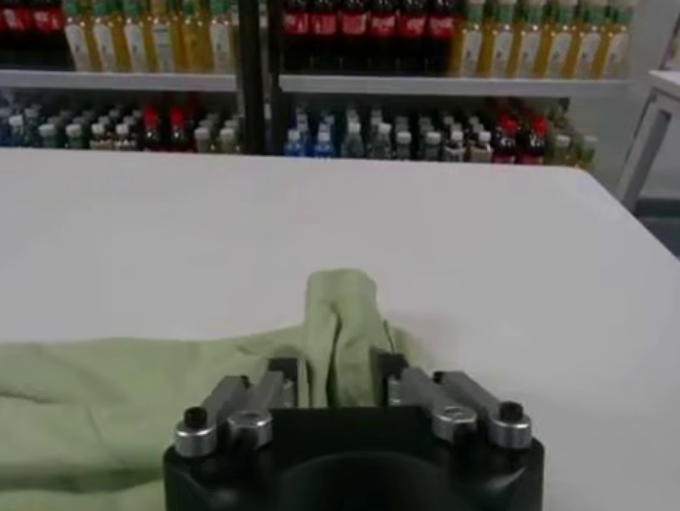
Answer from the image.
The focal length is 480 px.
Please give distance of the shirt seen at [74, 408] from the table seen at [148, 235]. Report lengths in cm. Reply in plain English. -> About 22 centimeters, straight-line.
At what distance from the camera does the shirt seen at [74, 408] appear, in cm? Reply in plain English. -> 26 centimeters.
The point at [41, 156] or the table seen at [148, 235], farther from camera? Reply in plain English. -> The point at [41, 156] is farther.
Which is closest to the camera between the point at [612, 77] and the point at [93, 399]? Reply in plain English. -> Going with the point at [93, 399].
If I'm looking through this camera, how far away is the point at [318, 402], in cm? Reply in plain English. -> Close to 26 centimeters.
How far is the point at [54, 492] from me, looking through this camera, in cm? Reply in plain English. -> It's 23 centimeters away.
I'm trying to figure out if the point at [268, 89] or the point at [676, 304] is closer to the camera. Which? Reply in plain English. -> Closer: the point at [676, 304]
